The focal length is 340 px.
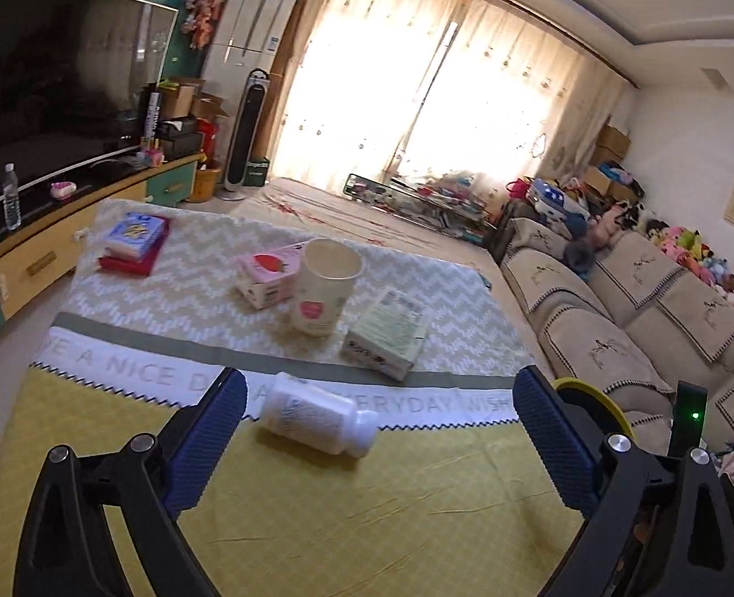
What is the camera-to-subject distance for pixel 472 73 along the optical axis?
224.9 centimetres

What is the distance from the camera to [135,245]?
1.049 feet

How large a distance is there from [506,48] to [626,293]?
2167mm

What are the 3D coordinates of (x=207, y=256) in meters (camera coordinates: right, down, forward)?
(-0.205, -0.051, 0.397)

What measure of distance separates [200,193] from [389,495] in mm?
2307

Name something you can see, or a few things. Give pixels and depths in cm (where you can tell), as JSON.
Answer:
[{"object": "wide dark screen", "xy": [39, 83]}, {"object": "pale green flat carton", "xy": [387, 336], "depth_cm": 34.9}, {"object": "cream paper cup", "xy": [324, 292], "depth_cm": 31.8}, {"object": "large cloth", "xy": [324, 512], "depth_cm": 20.6}, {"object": "beige cushioned sofa", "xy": [648, 314], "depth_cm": 145.5}, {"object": "white cap", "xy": [362, 434], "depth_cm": 23.3}]

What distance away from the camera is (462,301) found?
1.728 ft

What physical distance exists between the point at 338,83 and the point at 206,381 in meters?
2.835

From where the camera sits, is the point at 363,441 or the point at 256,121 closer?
the point at 363,441

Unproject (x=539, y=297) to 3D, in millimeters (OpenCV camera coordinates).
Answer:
(956, 4, 1706)

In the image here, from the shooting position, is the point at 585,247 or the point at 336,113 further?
the point at 336,113

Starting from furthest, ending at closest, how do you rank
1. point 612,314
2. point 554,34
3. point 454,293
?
point 554,34 → point 612,314 → point 454,293

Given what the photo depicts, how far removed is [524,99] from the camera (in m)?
2.311

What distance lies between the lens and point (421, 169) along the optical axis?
9.052ft

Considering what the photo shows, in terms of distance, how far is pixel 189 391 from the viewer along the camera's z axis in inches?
9.66

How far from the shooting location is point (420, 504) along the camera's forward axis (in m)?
0.233

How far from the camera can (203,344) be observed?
29.1cm

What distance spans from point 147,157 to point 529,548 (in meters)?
2.043
